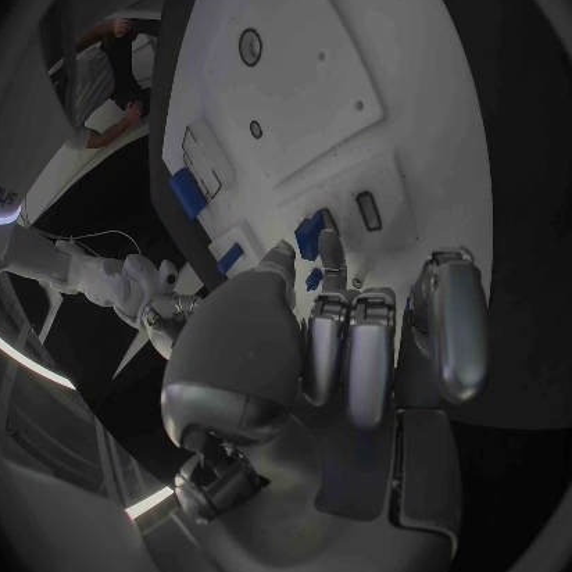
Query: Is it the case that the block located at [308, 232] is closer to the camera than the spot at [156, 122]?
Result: Yes
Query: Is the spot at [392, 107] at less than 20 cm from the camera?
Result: Yes
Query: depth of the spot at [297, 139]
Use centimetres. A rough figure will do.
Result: ~11 cm
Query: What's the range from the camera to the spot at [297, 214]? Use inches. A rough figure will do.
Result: ~6 in
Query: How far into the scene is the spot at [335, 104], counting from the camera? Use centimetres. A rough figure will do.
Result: ~9 cm
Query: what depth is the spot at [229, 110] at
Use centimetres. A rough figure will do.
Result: ~13 cm
